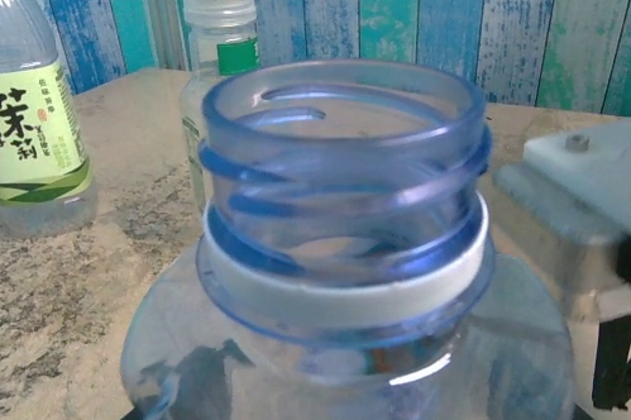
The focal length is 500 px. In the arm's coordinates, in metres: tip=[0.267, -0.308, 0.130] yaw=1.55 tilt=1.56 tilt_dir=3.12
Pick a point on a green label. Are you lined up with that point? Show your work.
Green label: at (19, 119)
Where the gripper would land if lowered straight down: below the picture
Offset right in the picture ≈ -0.209 m
Offset up in the picture ≈ 0.220 m
Picture right, in the arm's axes = (cos(yaw), sin(yaw)) = (cos(1.55), sin(1.55)) = (0.021, 1.000)
Picture up, in the arm's axes = (-sin(yaw), cos(yaw)) = (-1.000, 0.021)
Move = offset right × picture right + offset up × picture up = -0.209 × (0.021, 1.000) + 0.220 × (-1.000, 0.021) = (-0.224, -0.204) m
New position = tip + move = (0.267, -0.308) + (-0.224, -0.204) = (0.043, -0.512) m
Length of the move = √((-0.224)² + (-0.204)²) = 0.303 m
Lined up (within 0.02 m)? 0.303 ≥ 0.02, so no
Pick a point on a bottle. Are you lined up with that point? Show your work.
Bottle: at (5, 76)
Where the gripper would land if lowered straight down: below the picture
Offset right in the picture ≈ -0.208 m
Offset up in the picture ≈ 0.220 m
Picture right, in the arm's axes = (cos(yaw), sin(yaw)) = (cos(1.55), sin(1.55)) = (0.021, 1.000)
Picture up, in the arm's axes = (-sin(yaw), cos(yaw)) = (-1.000, 0.021)
Move = offset right × picture right + offset up × picture up = -0.208 × (0.021, 1.000) + 0.220 × (-1.000, 0.021) = (-0.224, -0.203) m
New position = tip + move = (0.267, -0.308) + (-0.224, -0.203) = (0.043, -0.511) m
Length of the move = √((-0.224)² + (-0.203)²) = 0.302 m
Lined up (within 0.02 m)? 0.302 ≥ 0.02, so no
